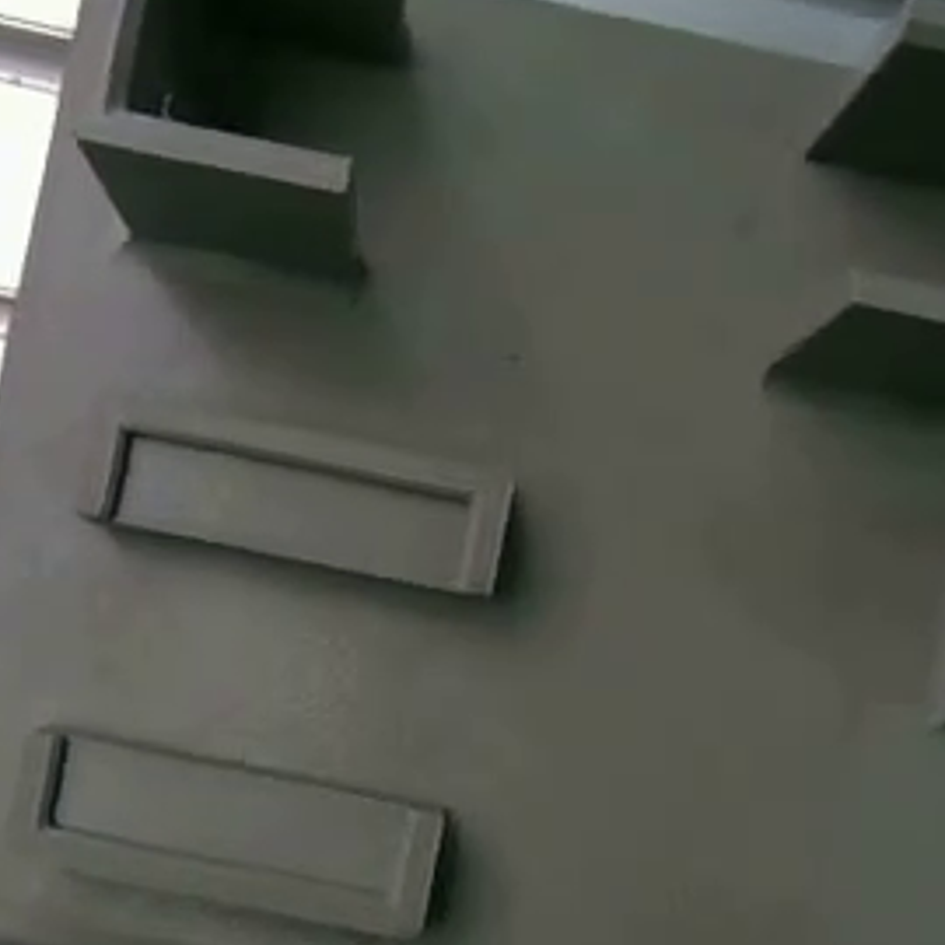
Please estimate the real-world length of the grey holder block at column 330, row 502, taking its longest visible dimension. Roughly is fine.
0.06m
